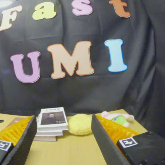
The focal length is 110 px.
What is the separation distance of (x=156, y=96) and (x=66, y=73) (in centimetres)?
87.7

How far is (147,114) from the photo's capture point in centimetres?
92.9

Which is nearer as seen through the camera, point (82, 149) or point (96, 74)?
point (82, 149)

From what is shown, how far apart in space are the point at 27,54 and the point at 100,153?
3.330ft

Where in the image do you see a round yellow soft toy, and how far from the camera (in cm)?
(80, 124), 57.5 cm

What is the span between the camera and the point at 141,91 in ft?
3.024

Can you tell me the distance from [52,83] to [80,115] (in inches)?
17.61

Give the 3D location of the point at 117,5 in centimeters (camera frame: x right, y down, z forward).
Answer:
(39.3, -83.7, 76.5)

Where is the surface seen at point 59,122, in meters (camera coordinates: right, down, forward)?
(-0.120, 0.262, 0.567)

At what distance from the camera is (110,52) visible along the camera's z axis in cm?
87.4

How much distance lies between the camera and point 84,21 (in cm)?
81.5

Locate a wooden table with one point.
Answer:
(62, 161)

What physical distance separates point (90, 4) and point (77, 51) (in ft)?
1.846

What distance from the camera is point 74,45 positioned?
0.867 metres

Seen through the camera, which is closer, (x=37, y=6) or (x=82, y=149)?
(x=82, y=149)

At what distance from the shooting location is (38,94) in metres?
0.960

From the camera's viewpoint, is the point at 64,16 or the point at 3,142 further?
the point at 64,16

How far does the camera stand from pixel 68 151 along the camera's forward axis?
1.476 feet

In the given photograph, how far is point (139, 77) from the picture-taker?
0.908m
